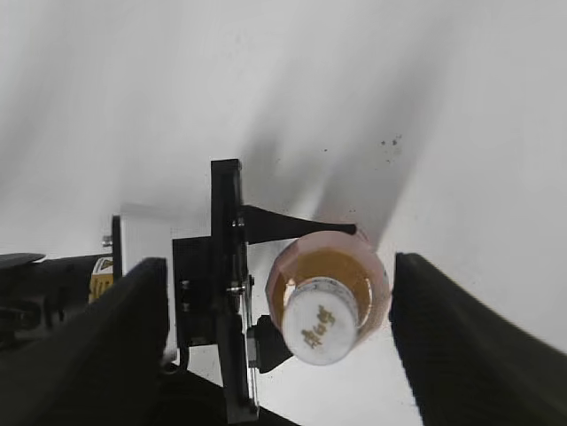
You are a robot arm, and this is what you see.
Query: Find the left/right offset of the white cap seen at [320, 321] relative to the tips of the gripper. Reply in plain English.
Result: The left-right offset of the white cap seen at [320, 321] with respect to the end effector is 1.5 centimetres to the right.
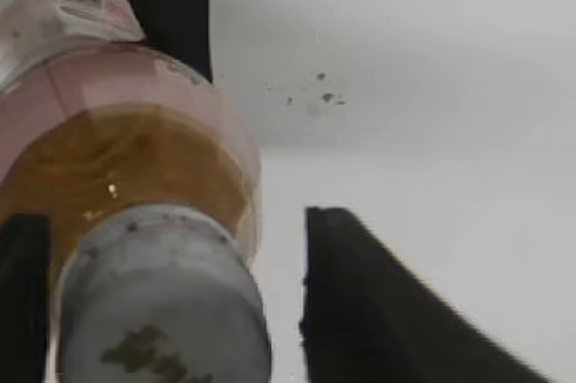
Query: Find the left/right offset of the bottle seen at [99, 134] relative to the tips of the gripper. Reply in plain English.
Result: The left-right offset of the bottle seen at [99, 134] with respect to the end effector is 1.4 centimetres to the left.
